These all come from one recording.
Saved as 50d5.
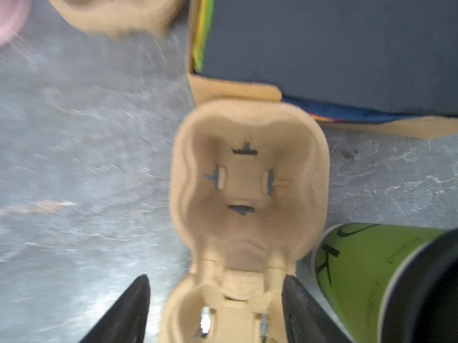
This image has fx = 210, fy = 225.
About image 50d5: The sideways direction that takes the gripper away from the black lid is left.
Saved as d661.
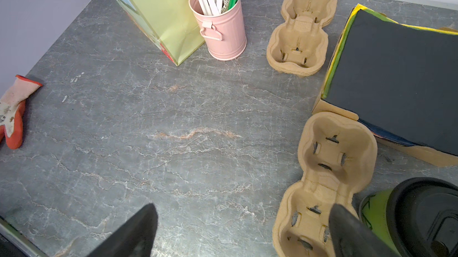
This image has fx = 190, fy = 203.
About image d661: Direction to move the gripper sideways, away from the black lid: left.
